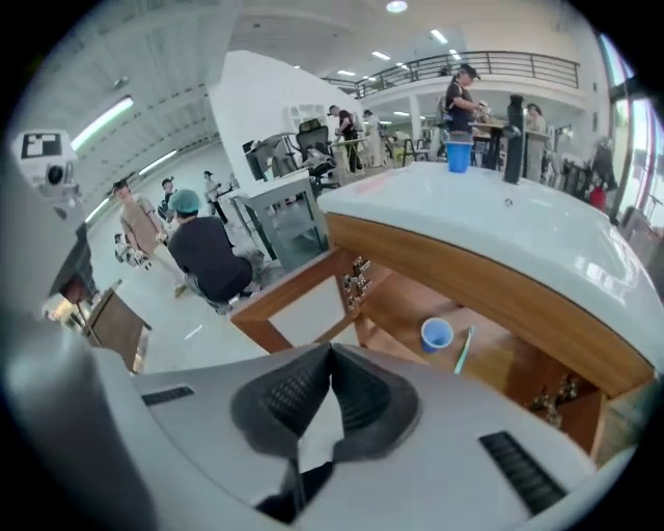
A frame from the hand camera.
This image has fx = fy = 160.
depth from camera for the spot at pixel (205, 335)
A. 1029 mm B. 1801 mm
A
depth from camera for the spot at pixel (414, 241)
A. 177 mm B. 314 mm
A
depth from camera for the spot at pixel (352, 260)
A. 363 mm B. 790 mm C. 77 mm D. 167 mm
A
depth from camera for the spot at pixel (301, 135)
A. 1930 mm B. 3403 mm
A
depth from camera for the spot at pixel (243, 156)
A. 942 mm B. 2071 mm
B
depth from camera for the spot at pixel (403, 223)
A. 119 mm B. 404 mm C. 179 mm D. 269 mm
C
